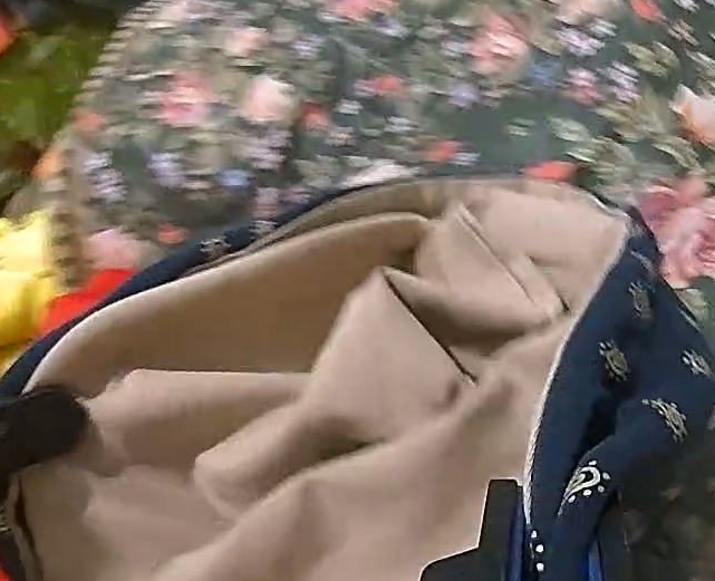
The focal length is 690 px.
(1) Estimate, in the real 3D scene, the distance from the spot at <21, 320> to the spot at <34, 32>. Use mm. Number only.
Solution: 1136
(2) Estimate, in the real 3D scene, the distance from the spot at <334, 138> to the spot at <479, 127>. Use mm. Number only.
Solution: 144
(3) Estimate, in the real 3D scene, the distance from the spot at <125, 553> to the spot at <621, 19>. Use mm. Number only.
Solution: 377
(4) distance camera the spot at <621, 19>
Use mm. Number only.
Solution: 366
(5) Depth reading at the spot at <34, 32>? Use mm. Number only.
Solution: 1388
